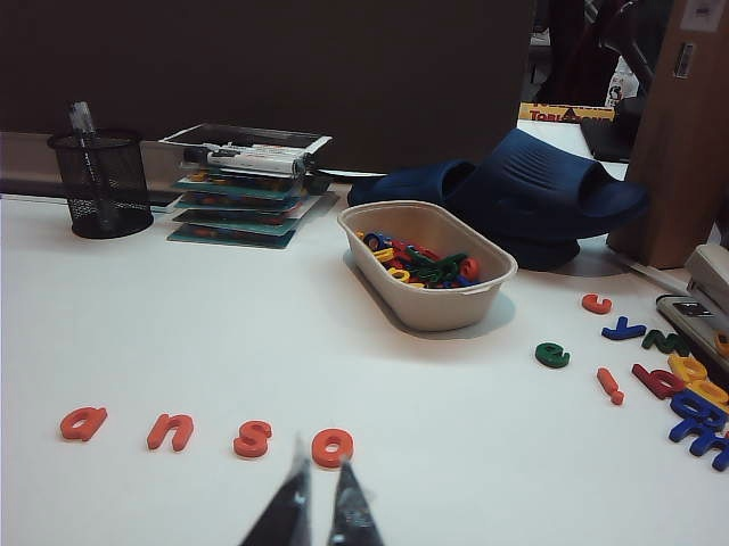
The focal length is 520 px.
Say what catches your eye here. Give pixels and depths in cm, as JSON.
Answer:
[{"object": "beige tray", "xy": [427, 298], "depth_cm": 38.3}]

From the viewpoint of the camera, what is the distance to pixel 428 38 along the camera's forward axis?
0.625 meters

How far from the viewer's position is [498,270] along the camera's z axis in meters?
0.437

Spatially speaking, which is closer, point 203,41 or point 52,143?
point 52,143

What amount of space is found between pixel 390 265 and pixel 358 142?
0.905ft

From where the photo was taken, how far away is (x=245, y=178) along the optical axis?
23.24 inches

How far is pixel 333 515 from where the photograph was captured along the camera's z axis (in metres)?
0.266

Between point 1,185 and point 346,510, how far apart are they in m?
0.801

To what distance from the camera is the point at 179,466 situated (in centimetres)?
29.1

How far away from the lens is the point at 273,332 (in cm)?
41.0

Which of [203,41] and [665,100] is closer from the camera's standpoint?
[665,100]

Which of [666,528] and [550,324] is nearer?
[666,528]

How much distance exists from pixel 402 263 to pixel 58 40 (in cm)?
56.0

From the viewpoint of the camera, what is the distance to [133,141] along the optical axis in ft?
1.791

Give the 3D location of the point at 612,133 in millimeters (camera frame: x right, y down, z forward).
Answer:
(465, -266, 1005)

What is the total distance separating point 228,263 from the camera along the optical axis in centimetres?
51.4

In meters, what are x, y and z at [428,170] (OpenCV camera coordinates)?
(0.065, -0.113, 0.579)

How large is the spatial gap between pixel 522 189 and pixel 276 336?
26.6cm
